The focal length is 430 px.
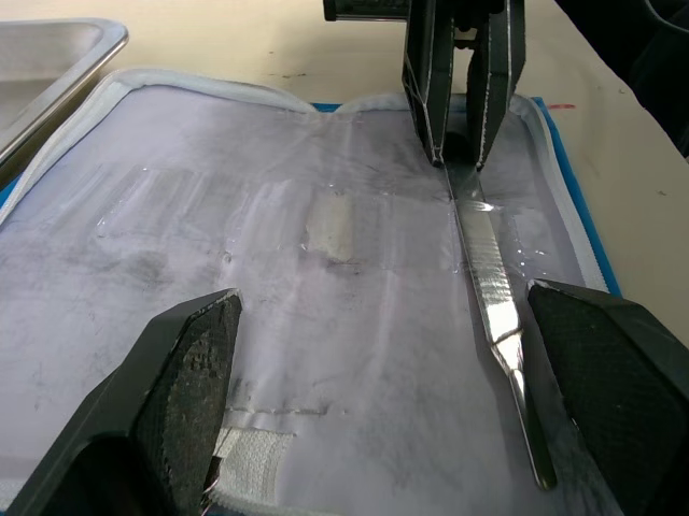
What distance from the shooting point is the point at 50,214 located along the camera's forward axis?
5.28 inches

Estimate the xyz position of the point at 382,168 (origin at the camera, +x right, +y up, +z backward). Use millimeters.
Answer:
(13, 30, -142)

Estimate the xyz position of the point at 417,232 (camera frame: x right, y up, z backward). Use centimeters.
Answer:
(2.1, 0.7, -11.9)

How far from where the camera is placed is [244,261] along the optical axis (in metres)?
0.117

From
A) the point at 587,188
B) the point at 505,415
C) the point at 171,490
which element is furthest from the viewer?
the point at 587,188

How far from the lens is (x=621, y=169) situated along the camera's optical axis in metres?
0.137

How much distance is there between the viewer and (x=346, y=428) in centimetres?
8.3

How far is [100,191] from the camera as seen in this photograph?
0.140 m

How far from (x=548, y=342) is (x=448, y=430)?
0.029 meters

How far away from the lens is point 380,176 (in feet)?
0.456

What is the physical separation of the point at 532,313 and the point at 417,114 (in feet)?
0.259

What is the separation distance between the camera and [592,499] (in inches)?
2.82

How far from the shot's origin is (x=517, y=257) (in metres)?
0.110

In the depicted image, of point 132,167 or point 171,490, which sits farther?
point 132,167

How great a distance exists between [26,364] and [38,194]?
0.071 m

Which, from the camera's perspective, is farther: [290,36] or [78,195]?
[290,36]

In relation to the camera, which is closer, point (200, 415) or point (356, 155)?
point (200, 415)

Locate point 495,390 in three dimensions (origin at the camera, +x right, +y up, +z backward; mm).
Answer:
(32, -28, -87)

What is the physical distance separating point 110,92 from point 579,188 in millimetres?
188

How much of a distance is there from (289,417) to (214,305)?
0.028 metres

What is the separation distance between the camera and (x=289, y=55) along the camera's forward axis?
0.236 meters

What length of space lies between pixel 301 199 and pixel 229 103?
0.076m

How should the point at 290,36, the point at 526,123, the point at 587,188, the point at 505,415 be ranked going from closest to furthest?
the point at 505,415 < the point at 587,188 < the point at 526,123 < the point at 290,36
